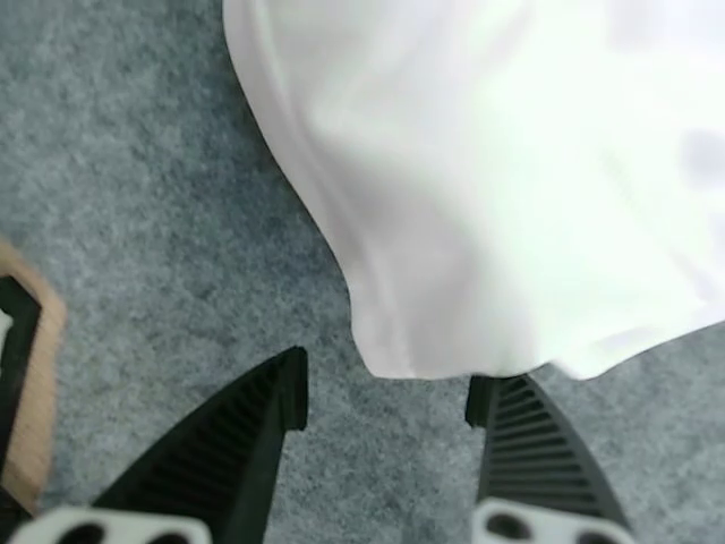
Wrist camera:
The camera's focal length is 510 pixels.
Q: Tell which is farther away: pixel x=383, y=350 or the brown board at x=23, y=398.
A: The brown board at x=23, y=398.
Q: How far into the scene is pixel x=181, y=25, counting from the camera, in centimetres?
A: About 13.5 cm.
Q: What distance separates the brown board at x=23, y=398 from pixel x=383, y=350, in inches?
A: About 4.3 in.
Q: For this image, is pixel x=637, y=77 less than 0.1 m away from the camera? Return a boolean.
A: False
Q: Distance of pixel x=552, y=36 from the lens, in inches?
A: About 5.0 in.
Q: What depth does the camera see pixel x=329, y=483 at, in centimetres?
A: About 15.4 cm.
